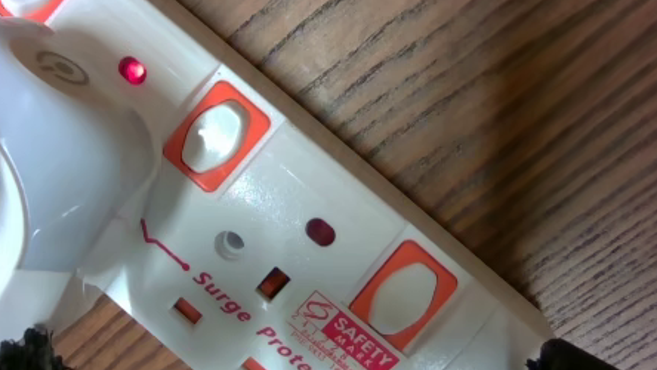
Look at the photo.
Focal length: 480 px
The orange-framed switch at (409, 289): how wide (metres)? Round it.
Approximately 0.02 metres.

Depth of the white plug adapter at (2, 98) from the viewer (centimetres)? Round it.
About 8 centimetres from the camera.

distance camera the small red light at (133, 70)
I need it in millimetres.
106 millimetres or so.

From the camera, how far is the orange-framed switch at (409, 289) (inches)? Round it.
Maybe 4 inches.

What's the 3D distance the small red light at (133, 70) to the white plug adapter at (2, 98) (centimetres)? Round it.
It's about 3 centimetres.

